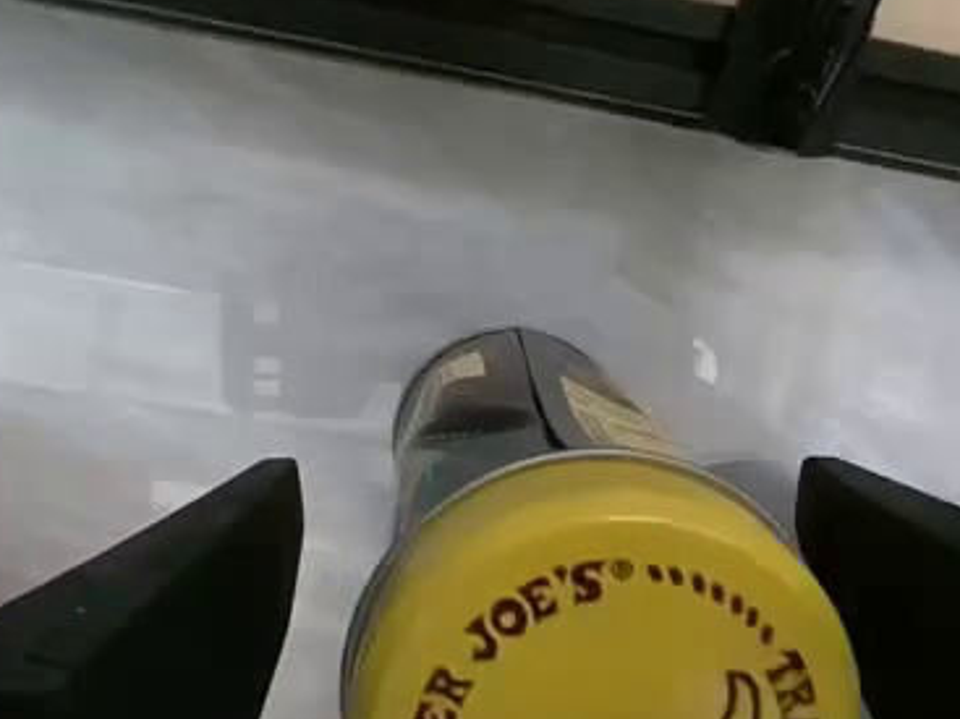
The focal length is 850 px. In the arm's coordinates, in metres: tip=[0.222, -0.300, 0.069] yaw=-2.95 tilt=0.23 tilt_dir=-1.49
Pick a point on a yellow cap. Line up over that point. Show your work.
Yellow cap: pixel (605, 668)
Spot straight below the gripper: (564, 491)
Offset right in the image ≈ 0.000 m
Offset up in the image ≈ -0.004 m
Image right, in the arm's axes = (cos(yaw), sin(yaw)) = (cos(-2.95), sin(-2.95)) = (-0.982, -0.190)
Image up, in the arm's axes = (-sin(yaw), cos(yaw)) = (0.190, -0.982)
Move = offset right × image right + offset up × image up = 0.000 × (-0.982, -0.190) + (-0.004) × (0.190, -0.982) = (-0.001, 0.004) m
New position = tip + move = (0.222, -0.300) + (-0.001, 0.004) = (0.221, -0.296) m
Length of the move = √((-0.001)² + 0.004²) = 0.004 m
Lined up before moving (within 0.02 m)? 0.004 < 0.02, so yes
